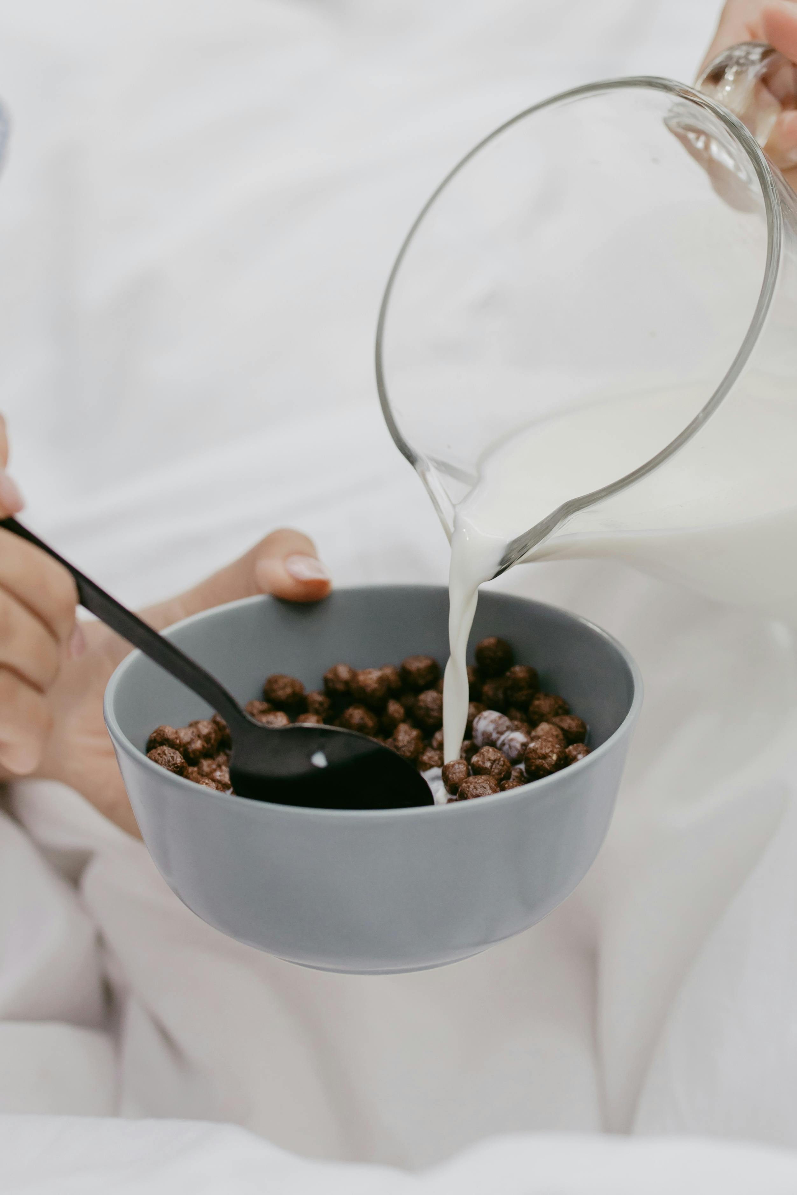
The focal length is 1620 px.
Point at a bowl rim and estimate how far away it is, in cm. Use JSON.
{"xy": [371, 813], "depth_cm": 43.5}
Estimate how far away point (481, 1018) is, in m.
0.576
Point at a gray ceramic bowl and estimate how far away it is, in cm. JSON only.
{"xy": [374, 851], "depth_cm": 44.1}
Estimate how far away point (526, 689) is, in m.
0.564
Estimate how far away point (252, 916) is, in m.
0.463
